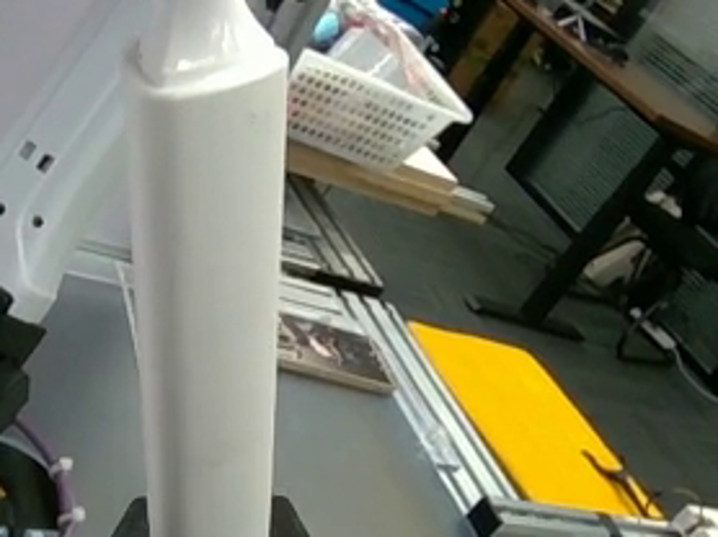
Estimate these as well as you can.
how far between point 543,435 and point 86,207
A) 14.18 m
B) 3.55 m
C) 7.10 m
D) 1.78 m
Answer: D) 1.78 m
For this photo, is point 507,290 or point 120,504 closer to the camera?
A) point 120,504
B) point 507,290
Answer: A) point 120,504
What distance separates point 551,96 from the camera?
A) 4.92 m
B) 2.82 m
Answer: A) 4.92 m
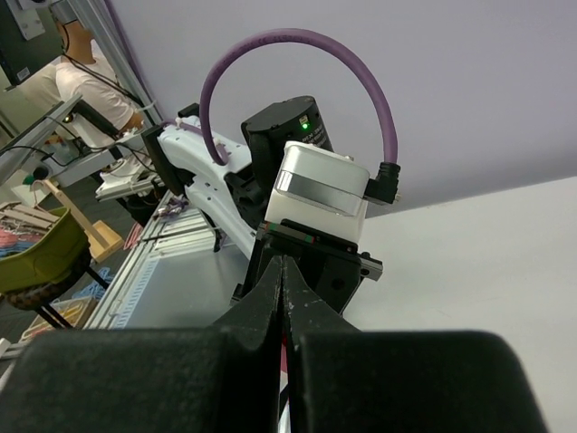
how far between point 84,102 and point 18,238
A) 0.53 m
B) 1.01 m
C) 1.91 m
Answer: A) 0.53 m
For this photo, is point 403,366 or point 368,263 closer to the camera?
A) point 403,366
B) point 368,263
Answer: A) point 403,366
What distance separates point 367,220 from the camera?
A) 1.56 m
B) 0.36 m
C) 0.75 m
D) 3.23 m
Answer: C) 0.75 m
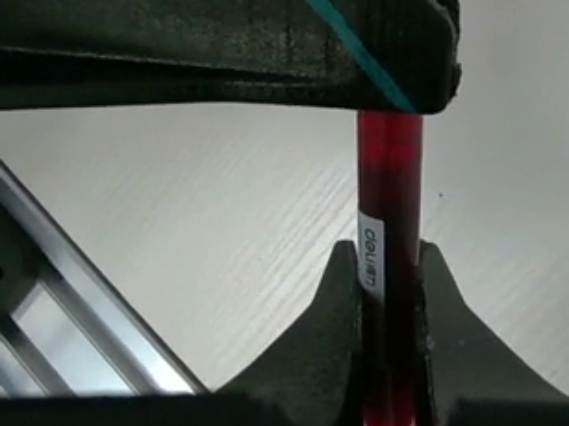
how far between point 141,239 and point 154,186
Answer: 0.02 m
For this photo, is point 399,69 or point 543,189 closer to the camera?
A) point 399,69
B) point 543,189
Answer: A) point 399,69
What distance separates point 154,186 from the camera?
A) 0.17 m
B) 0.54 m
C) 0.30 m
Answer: C) 0.30 m
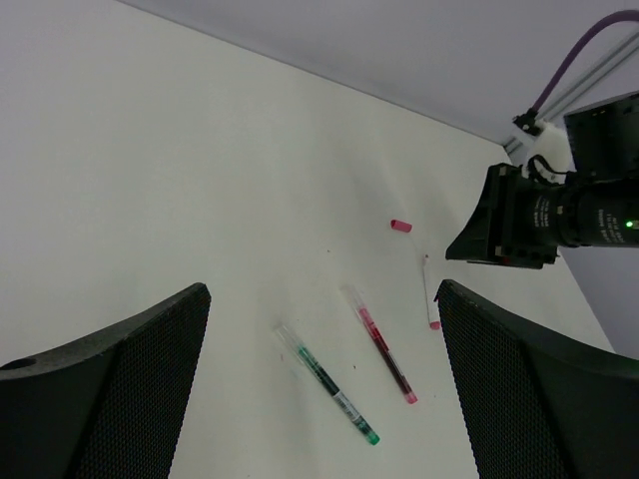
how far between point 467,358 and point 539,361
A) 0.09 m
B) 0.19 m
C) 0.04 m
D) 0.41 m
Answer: C) 0.04 m
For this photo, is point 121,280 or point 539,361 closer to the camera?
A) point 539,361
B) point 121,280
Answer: A) point 539,361
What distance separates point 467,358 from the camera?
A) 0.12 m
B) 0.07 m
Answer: A) 0.12 m
